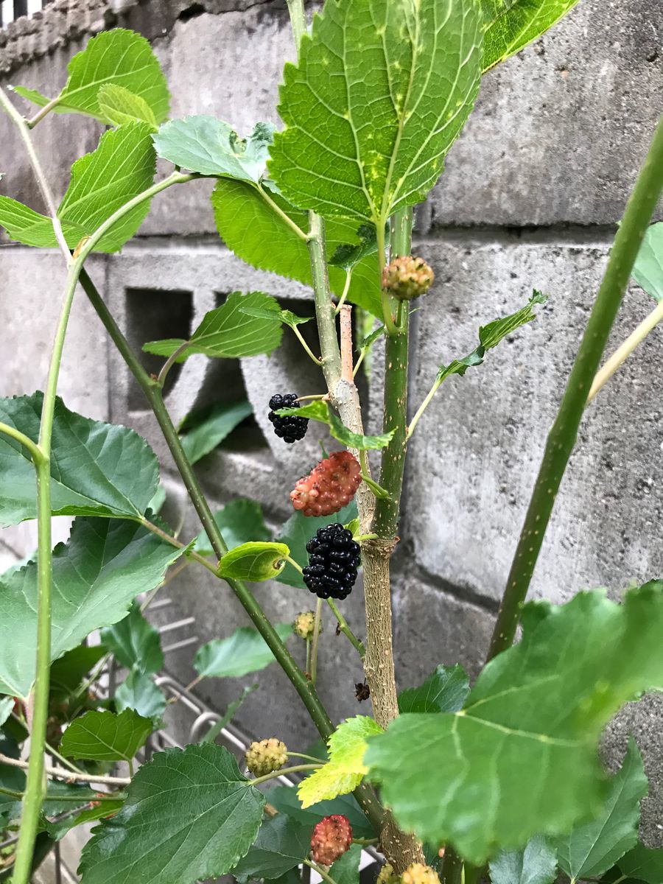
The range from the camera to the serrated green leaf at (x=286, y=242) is 32.6 centimetres.
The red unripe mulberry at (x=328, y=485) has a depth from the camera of 26.2 centimetres.
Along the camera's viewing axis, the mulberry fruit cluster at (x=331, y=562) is 27.6 centimetres out.
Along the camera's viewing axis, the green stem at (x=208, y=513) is 34.1 centimetres out.
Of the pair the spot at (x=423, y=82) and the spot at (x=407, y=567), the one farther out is the spot at (x=407, y=567).
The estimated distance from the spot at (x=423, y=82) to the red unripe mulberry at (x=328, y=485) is 10.4 centimetres.
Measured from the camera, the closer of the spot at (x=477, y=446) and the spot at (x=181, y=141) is the spot at (x=181, y=141).
